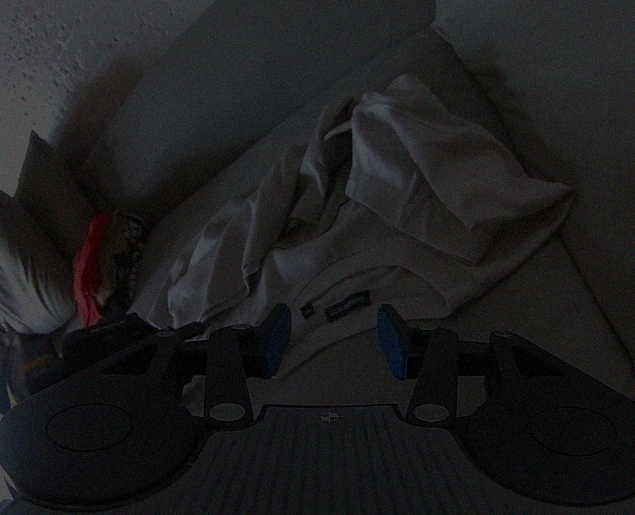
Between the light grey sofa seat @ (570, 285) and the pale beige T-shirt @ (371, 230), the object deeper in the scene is the pale beige T-shirt.
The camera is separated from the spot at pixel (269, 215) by 32 cm.
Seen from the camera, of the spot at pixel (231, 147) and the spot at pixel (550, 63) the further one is the spot at pixel (231, 147).
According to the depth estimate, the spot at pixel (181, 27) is 54 cm from the camera.
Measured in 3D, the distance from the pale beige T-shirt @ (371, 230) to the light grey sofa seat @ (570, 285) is 13 cm.
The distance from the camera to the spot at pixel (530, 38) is 17 cm.
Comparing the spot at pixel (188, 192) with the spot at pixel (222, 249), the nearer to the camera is the spot at pixel (222, 249).
